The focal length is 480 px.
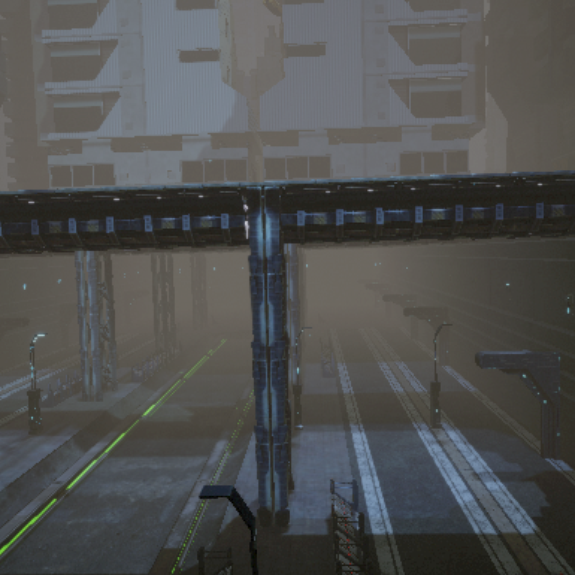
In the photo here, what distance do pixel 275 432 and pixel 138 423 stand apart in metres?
17.3

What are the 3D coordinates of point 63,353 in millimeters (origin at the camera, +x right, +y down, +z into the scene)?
(-23483, 6861, 50810)

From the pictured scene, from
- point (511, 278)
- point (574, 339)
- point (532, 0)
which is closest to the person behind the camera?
point (574, 339)

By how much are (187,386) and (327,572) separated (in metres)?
27.4

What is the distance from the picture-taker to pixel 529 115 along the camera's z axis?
5459cm

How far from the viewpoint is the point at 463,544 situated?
1584 cm

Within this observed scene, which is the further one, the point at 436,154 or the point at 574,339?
the point at 436,154

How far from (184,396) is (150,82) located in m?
38.4

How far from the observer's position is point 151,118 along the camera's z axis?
5639 centimetres

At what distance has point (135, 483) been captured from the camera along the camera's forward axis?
23.4 m

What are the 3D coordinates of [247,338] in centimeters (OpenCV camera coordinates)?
(-511, 647, 6157)

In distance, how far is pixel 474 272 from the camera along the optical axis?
1309 inches

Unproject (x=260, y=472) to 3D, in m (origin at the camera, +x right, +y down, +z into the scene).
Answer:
(-0.94, 6.57, 17.16)

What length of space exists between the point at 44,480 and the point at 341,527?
1526 centimetres

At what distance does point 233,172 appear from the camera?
2222 inches

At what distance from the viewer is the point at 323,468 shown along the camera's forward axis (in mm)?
21775

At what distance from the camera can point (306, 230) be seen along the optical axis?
1690 centimetres

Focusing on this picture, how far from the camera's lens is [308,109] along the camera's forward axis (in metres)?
55.2

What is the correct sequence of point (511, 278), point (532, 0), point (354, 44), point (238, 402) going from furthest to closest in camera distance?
point (354, 44) → point (532, 0) → point (238, 402) → point (511, 278)

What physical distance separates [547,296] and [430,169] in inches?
1403

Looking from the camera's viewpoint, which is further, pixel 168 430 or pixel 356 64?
pixel 356 64

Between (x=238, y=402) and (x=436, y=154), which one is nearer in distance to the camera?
(x=238, y=402)

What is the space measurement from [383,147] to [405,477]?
1684 inches
